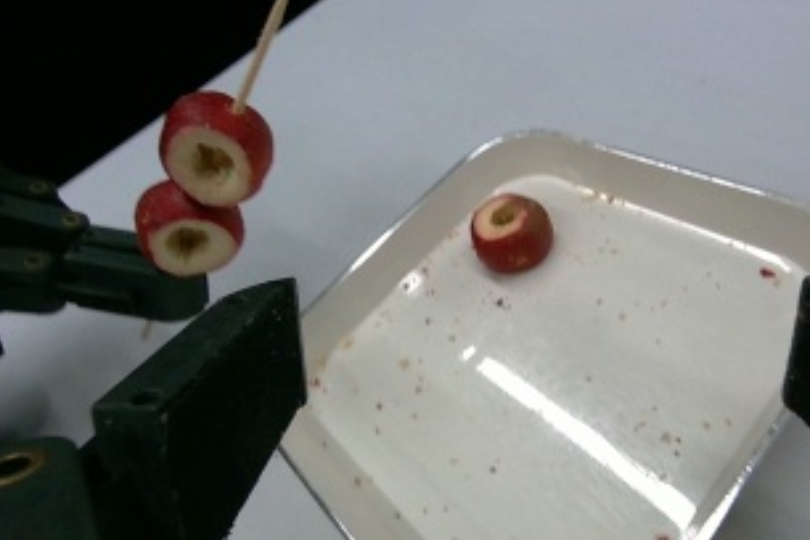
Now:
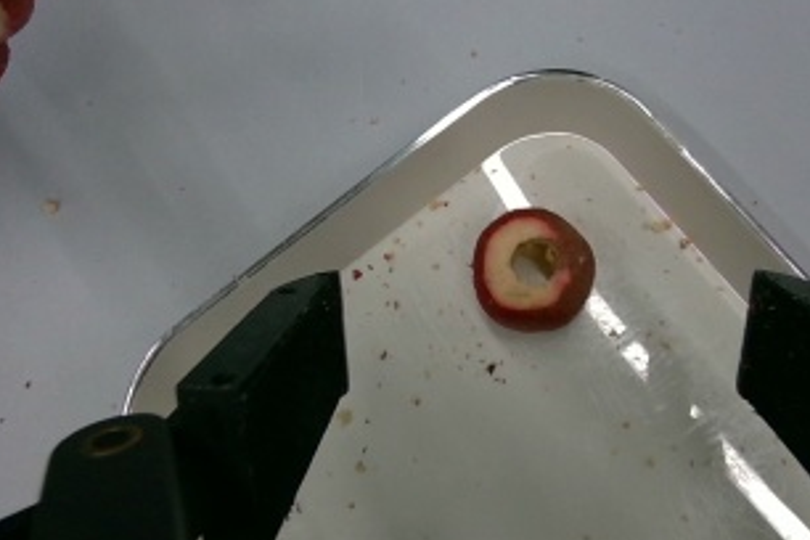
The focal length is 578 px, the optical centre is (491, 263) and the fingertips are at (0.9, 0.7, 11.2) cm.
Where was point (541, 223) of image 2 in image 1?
[505, 198]
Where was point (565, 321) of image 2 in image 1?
[541, 258]
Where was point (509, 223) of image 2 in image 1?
[488, 205]
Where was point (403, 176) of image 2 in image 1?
[425, 217]
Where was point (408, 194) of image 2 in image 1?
[431, 232]
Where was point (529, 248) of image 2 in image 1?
[501, 214]
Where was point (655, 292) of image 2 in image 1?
[597, 227]
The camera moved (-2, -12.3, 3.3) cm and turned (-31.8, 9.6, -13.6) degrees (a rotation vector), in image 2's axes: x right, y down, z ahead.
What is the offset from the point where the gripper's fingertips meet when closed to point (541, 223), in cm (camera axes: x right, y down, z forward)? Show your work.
Match in image 1: (505, 198)
Lens distortion: small
Corrected for the turn = (505, 198) rotated by (31.8, -9.6, 13.6) degrees = (462, -198)
Parallax in y = -198 − 223 = -421 px
Pixels from centre = -198 − 263 = -461 px
Depth = (focal length × move down − pixels from centre × move ahead) / parallax = (578 × (-12.3) − (-461) × 3.3) / (-421) = (-7109.4 − (-1521.3)) / (-421) = -5588.1 / (-421) = 13.3 cm
Right of the camera = (x − centre x) × depth / focal length = (541 − 491) × 13.3 / 578 = 1.2 cm
Down from the camera = (y − centre y) × depth / focal length = (223 − 263) × 13.3 / 578 = -0.9 cm
From the fingertips = (right, down, depth) − fingertips = (1.2, -0.9, 13.3) − (0.9, 0.7, 11.2) = (0.3, -1.6, 2.1) cm
Would the fingertips close on that exact spot? no
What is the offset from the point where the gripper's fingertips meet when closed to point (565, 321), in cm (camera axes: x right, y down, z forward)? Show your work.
Match in image 1: (541, 258)
Lens distortion: small
Corrected for the turn = (541, 258) rotated by (31.8, -9.6, 13.6) degrees = (486, -97)
Parallax in y = -97 − 321 = -418 px
Pixels from centre = -97 − 263 = -360 px
Depth = (focal length × move down − pixels from centre × move ahead) / parallax = (578 × (-12.3) − (-360) × 3.3) / (-418) = (-7109.4 − (-1188)) / (-418) = -5921.4 / (-418) = 14.2 cm
Right of the camera = (x − centre x) × depth / focal length = (565 − 491) × 14.2 / 578 = 1.8 cm
Down from the camera = (y − centre y) × depth / focal length = (321 − 263) × 14.2 / 578 = 1.4 cm
From the fingertips = (right, down, depth) − fingertips = (1.8, 1.4, 14.2) − (0.9, 0.7, 11.2) = (0.9, 0.7, 3.0) cm
Would the fingertips close on that exact spot? no
